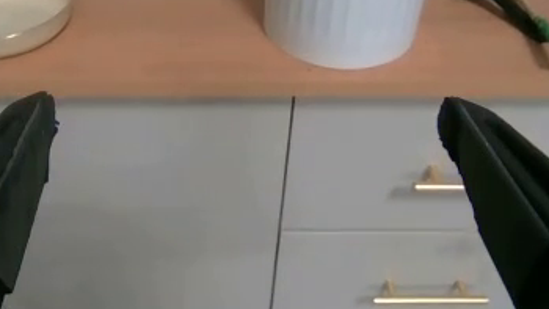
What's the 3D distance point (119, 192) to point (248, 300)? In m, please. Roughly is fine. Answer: around 0.28 metres
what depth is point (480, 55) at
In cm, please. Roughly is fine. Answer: around 48 centimetres
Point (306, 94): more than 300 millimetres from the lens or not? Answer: yes
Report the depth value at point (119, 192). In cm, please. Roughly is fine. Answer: around 54 centimetres
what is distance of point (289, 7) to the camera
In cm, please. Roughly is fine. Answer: around 44 centimetres
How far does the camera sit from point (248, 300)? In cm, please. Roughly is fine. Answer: around 74 centimetres
